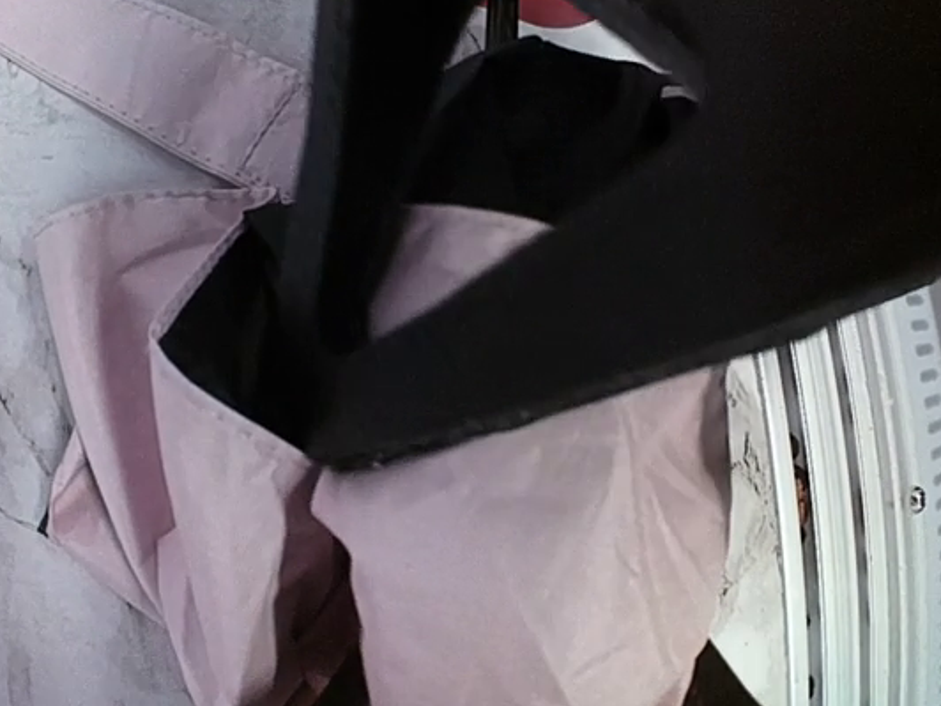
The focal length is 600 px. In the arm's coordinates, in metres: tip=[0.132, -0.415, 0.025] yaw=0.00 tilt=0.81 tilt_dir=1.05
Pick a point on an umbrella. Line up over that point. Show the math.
Umbrella: pixel (517, 572)
Spot straight below the gripper: (533, 611)
Gap right in the image ≈ -0.021 m
Gap up in the image ≈ 0.017 m
Image right, in the arm's axes = (cos(yaw), sin(yaw)) = (cos(0.00), sin(0.00)) = (1.000, 0.000)
Image up, in the arm's axes = (-sin(yaw), cos(yaw)) = (0.000, 1.000)
Move = gap right × image right + gap up × image up = -0.021 × (1.000, 0.000) + 0.017 × (0.000, 1.000) = (-0.021, 0.017) m
Target = tip + move = (0.132, -0.415) + (-0.021, 0.017) = (0.111, -0.398) m
Distance to move = √((-0.021)² + 0.017²) = 0.027 m
Lined up before moving (within 0.02 m)? 0.027 ≥ 0.02, so no
